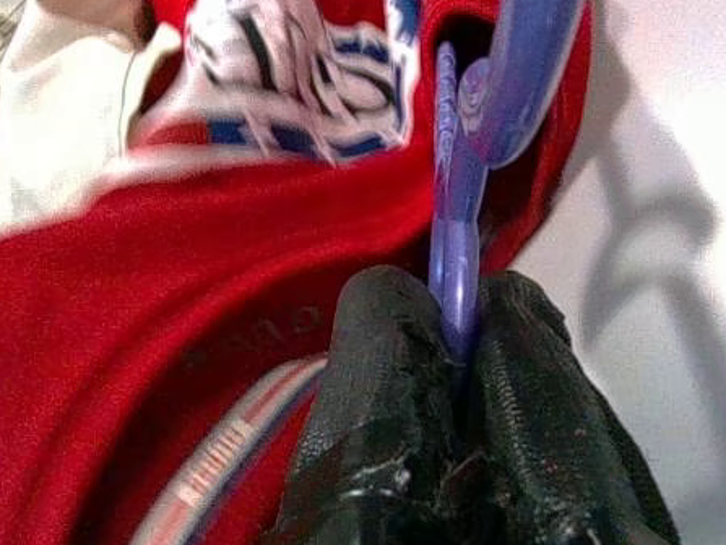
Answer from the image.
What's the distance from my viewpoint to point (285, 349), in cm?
16 centimetres.
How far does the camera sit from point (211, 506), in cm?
13 centimetres.
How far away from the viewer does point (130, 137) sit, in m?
0.32 metres.
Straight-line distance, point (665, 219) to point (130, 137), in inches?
10 inches.
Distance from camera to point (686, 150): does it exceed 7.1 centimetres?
Yes.
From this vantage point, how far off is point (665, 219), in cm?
14 centimetres.
